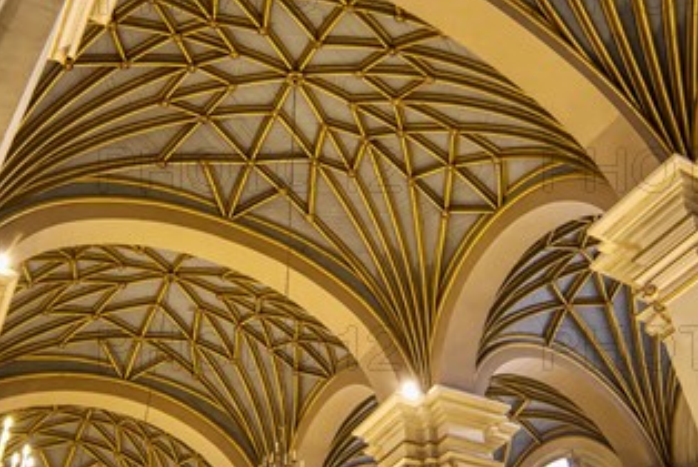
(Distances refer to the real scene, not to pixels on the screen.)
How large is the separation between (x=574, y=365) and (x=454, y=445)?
168 inches

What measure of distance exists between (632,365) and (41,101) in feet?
32.8

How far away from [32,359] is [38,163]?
535 centimetres

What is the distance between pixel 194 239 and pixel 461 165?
151 inches

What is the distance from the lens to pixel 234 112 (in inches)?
413

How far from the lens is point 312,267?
37.5 feet

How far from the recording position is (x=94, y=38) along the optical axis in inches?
342

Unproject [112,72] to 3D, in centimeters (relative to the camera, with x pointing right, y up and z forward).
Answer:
(-290, 197, 960)

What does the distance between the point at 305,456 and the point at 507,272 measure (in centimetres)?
499

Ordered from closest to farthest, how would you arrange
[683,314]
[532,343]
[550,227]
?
[683,314], [550,227], [532,343]

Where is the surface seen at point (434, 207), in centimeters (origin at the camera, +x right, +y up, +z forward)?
(117, 35, 1097)

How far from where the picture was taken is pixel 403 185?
11.0 metres

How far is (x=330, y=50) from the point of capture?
9.67 m

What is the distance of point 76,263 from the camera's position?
12.6m

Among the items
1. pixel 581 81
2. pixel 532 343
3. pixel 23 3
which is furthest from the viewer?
pixel 532 343

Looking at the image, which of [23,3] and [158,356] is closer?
[23,3]

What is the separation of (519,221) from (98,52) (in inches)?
220

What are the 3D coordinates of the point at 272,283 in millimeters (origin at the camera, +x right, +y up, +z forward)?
(-1121, -726, 11496)

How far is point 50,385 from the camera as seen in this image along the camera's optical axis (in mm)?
13672

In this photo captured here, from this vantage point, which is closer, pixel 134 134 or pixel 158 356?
pixel 134 134

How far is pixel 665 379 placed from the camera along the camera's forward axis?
13287 millimetres

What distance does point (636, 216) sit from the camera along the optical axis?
289 inches
